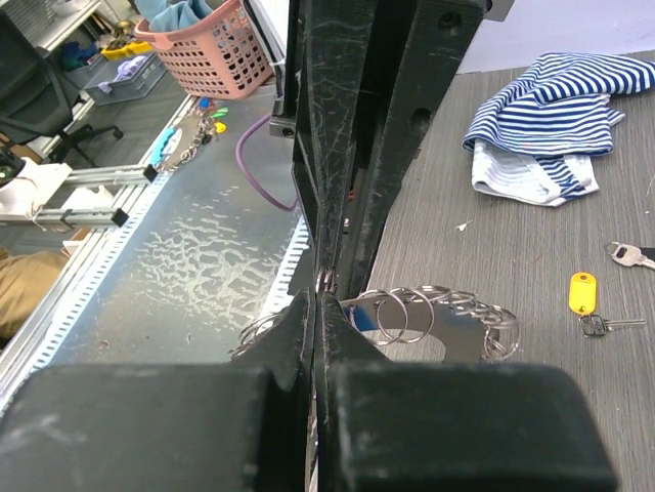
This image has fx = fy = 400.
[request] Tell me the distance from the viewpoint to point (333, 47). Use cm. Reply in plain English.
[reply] Close to 13.5 centimeters.
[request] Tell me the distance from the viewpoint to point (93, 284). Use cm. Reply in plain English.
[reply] Close to 68.5 centimeters.
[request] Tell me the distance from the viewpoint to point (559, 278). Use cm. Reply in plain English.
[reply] Close to 41.9 centimeters.
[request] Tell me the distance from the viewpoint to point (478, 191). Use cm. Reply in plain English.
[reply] Close to 52.1 centimeters.
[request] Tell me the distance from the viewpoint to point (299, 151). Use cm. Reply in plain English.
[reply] Close to 19.7 centimeters.
